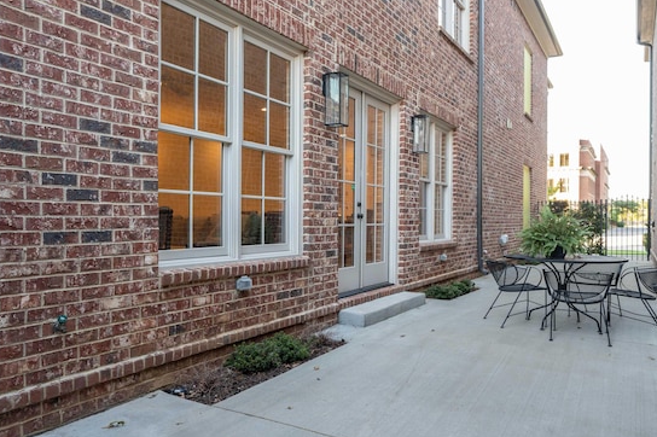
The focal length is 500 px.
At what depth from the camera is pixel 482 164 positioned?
9382 mm

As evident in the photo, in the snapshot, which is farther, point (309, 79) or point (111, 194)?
point (309, 79)

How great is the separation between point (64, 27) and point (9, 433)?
2155 millimetres

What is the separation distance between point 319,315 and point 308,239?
76 centimetres

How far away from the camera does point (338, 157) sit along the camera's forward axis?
5461mm

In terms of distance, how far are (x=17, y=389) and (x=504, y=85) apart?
35.1 ft

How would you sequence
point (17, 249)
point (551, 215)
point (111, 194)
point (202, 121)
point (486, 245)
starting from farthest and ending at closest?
point (486, 245)
point (551, 215)
point (202, 121)
point (111, 194)
point (17, 249)

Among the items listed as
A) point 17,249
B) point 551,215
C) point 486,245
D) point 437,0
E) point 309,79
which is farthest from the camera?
point 486,245

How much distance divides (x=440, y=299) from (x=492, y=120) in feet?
15.9

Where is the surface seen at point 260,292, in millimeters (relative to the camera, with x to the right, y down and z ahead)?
(-566, 619, 4122)

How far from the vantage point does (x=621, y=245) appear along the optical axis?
69.6 feet

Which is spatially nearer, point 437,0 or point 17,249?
point 17,249

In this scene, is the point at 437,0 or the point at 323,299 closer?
the point at 323,299

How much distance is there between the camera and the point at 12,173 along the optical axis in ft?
8.25

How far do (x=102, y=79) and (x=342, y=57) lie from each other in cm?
282

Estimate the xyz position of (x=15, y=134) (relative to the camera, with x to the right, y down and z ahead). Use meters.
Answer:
(-1.58, -0.42, 2.53)

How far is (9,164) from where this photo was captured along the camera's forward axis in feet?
8.20

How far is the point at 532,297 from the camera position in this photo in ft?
23.4

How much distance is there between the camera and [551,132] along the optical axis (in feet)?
164

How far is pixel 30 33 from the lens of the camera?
103 inches

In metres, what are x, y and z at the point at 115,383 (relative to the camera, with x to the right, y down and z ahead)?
(-1.29, 1.00, 3.01)

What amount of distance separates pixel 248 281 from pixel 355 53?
2.92 m

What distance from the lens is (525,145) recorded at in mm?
12947
